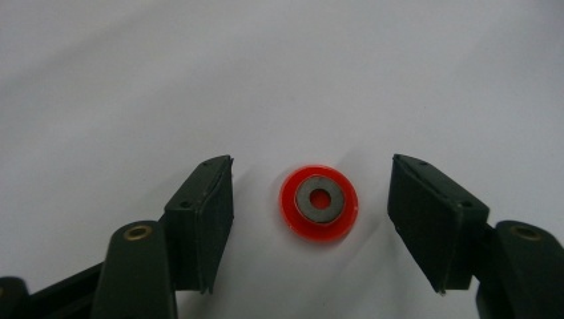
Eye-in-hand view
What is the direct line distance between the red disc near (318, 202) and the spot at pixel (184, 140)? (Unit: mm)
62

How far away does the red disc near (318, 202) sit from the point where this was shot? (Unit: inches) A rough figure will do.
4

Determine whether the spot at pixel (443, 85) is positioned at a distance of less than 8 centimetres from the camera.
no

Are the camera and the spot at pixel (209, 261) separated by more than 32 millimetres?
yes

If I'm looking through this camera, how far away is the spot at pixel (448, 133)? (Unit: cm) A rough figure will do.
13

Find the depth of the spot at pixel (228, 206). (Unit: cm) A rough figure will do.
9

